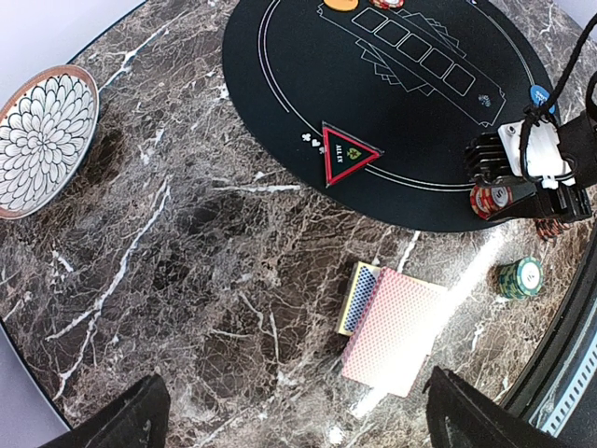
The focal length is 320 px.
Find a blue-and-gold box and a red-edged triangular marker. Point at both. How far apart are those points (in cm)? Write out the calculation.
Blue-and-gold box: at (358, 297), depth ≈ 26.6 cm
Red-edged triangular marker: at (347, 155), depth ≈ 30.8 cm
Difference in the image plane ≈ 13.1 cm
Depth difference = 30.8 - 26.6 = 4.2 cm
Straight-line distance = sqrt(difference in the image plane^2 + depth difference^2) = sqrt(13.1^2 + 4.2^2) = 13.8 cm
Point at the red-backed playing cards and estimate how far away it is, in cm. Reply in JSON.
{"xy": [396, 330], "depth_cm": 24.5}
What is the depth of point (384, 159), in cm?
31.2
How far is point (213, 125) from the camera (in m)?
0.32
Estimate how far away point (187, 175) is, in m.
0.31
